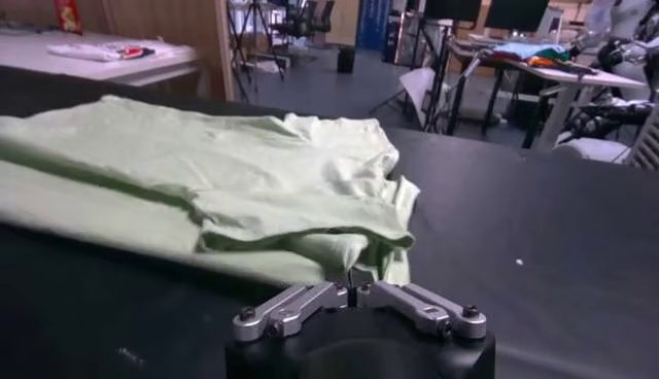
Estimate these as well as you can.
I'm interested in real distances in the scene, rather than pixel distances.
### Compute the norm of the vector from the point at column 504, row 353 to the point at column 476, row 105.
3799 millimeters.

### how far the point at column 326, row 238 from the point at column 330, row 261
18 millimeters.

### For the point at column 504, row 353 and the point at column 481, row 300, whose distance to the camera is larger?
The point at column 481, row 300.

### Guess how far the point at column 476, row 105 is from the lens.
3583 millimeters.

